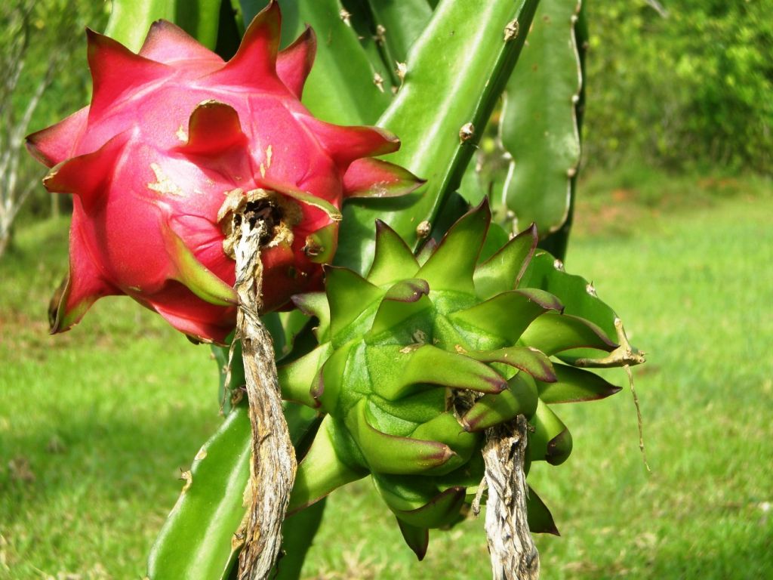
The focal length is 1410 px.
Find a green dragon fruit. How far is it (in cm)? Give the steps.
Position in the image: (440, 369)
Edge pixels: (291, 500), (560, 270)
Apparent span = √((560 - 291)² + (500 - 270)²) = 354 px
Actual span ≈ 12.0 cm
Distance = focal length × actual span / apparent span = 1410 × 12.0 / 354 = 47.8 cm
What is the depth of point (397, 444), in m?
0.46
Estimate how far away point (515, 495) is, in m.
0.45
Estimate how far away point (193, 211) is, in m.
0.47
